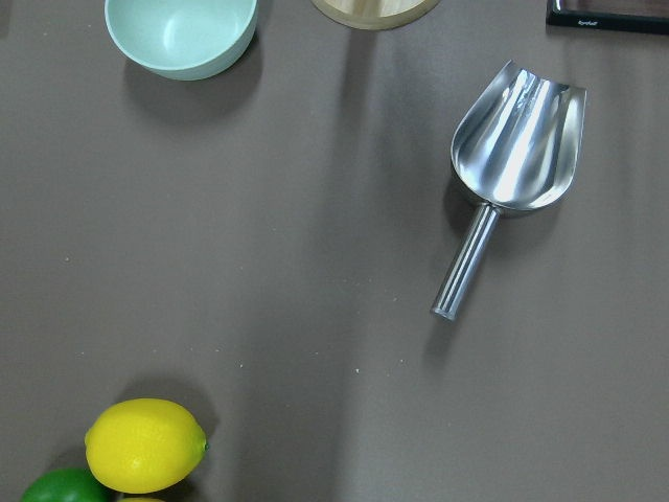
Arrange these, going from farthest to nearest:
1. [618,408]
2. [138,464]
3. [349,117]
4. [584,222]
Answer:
[349,117] > [584,222] > [618,408] > [138,464]

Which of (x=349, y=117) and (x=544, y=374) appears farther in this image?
(x=349, y=117)

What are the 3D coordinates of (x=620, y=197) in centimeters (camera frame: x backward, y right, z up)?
(-40.8, 24.1, 4.4)

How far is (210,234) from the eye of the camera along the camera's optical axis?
1.422ft

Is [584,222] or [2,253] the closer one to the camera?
[584,222]

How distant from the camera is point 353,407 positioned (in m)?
0.397

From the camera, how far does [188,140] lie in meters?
0.452

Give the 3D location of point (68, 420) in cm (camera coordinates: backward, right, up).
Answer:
(-41.4, -23.0, -14.7)

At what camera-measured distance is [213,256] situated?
42.9 cm

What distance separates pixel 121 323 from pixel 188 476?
0.142 metres

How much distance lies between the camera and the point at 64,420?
414 millimetres

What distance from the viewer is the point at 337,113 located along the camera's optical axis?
444 millimetres

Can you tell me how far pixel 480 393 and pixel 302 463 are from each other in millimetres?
155

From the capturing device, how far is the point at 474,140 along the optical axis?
398 mm

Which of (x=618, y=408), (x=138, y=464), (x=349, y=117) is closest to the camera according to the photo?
(x=138, y=464)

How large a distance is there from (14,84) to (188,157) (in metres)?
0.203

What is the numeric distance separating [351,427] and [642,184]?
0.318 m

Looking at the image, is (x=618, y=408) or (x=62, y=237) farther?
(x=62, y=237)

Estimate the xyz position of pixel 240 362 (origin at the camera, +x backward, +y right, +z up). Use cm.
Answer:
(-41.1, -8.1, -9.6)

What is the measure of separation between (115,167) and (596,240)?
17.03 inches

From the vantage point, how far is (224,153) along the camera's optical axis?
44.7 centimetres

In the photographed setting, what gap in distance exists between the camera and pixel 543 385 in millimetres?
387

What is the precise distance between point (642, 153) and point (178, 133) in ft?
1.357
